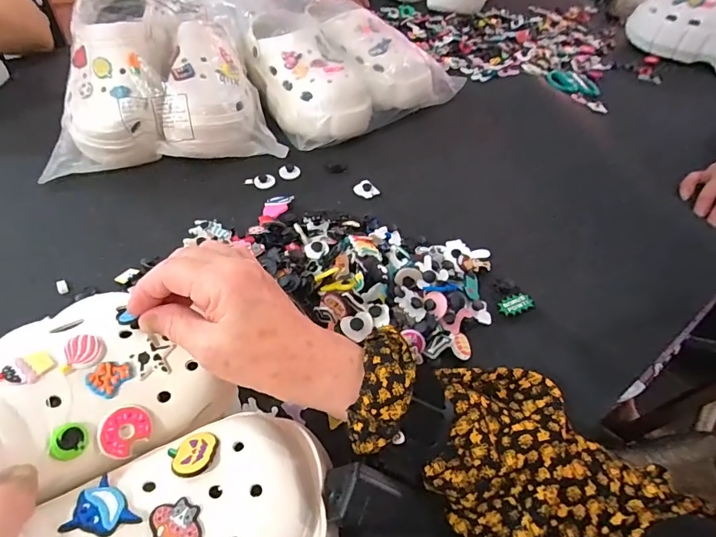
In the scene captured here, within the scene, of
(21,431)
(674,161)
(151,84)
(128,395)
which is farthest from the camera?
(674,161)

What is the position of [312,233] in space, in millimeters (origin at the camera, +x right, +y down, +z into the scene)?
(-50, -37, 457)

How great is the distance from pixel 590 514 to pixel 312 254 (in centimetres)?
29.1

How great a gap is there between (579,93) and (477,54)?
0.670ft

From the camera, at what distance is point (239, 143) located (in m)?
0.54

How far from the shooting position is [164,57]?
590 mm

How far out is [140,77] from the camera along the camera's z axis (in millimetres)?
495

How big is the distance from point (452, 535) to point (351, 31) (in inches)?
25.53

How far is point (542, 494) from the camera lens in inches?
9.57

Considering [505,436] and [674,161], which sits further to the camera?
[674,161]

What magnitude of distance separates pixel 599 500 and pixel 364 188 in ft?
1.27

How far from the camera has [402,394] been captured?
0.804ft

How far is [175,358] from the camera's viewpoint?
26.5 centimetres

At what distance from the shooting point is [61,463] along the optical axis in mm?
215

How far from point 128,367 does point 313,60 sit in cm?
49.0

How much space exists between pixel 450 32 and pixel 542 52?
19.0cm

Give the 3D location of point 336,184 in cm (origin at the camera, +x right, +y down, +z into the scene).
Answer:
(-2.9, -10.8, 54.9)

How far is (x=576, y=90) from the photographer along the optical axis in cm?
77.0

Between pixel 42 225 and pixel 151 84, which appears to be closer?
pixel 42 225

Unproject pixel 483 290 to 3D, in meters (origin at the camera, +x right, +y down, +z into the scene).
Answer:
(0.124, 0.022, 0.437)

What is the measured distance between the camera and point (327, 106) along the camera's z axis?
0.57m

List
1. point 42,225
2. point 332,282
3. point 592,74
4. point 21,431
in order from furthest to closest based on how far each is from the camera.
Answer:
point 592,74, point 42,225, point 332,282, point 21,431

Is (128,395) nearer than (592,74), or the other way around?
(128,395)
